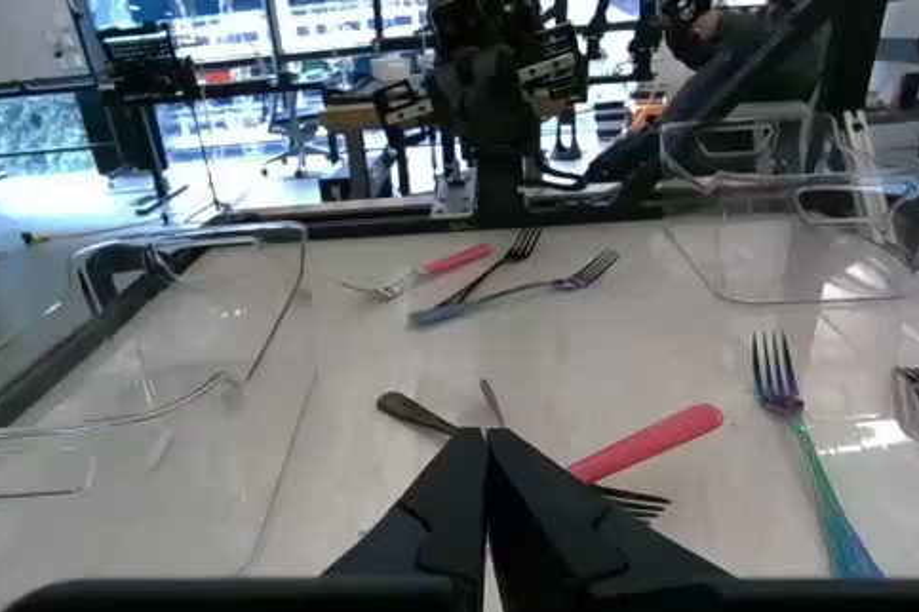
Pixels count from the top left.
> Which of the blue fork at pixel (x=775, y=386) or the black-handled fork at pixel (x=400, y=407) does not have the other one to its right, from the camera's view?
the blue fork
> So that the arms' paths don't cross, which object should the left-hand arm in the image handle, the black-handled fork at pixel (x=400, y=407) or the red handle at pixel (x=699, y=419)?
the black-handled fork
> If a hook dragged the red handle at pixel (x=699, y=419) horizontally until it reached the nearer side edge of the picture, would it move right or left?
right
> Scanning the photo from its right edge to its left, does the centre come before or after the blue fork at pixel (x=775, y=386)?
after
